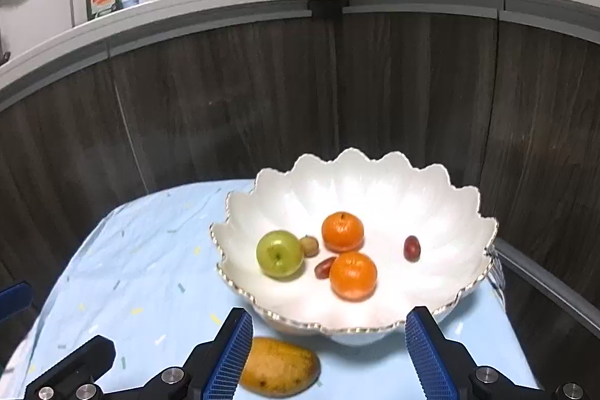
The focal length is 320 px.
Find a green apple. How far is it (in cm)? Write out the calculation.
Position in the image: (279, 254)
Edge pixels: (280, 230), (280, 281)
Size in the image = 281 − 230 = 51 px
True size ≈ 5.2 cm
Depth = focal length × true size ÷ size in the image = 320 × 5.2 ÷ 51 = 32.6 cm
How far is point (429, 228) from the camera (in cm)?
36.2
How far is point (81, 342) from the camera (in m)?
0.256
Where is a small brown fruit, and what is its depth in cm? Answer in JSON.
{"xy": [308, 245], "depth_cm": 34.1}
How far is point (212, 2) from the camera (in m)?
0.412
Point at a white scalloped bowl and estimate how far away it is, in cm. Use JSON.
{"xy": [447, 205], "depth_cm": 35.4}
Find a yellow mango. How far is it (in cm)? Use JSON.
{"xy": [284, 367], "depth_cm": 22.2}
